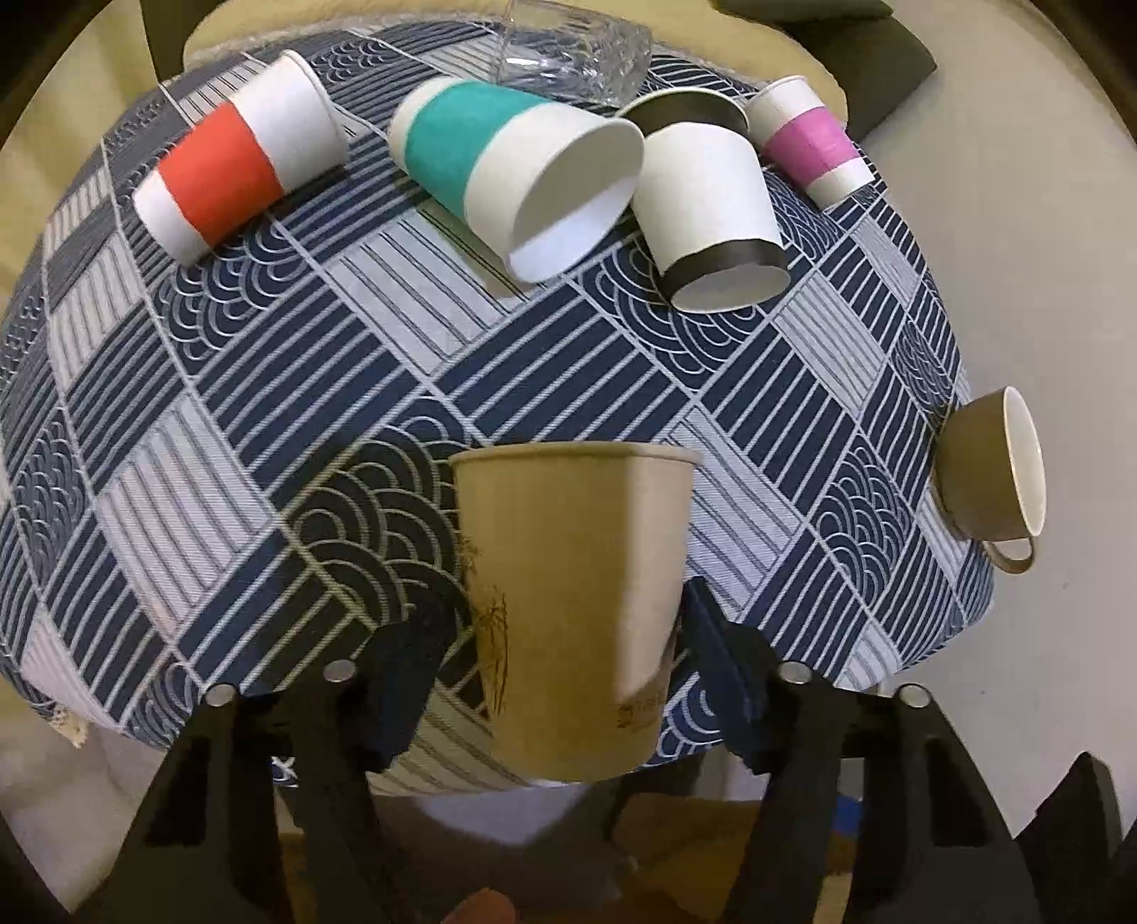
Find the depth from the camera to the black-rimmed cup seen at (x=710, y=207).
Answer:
138 millimetres
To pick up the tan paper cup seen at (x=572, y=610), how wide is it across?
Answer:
51 millimetres
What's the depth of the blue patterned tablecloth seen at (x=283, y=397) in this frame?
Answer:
137 millimetres
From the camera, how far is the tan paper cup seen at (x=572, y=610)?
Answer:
91 millimetres
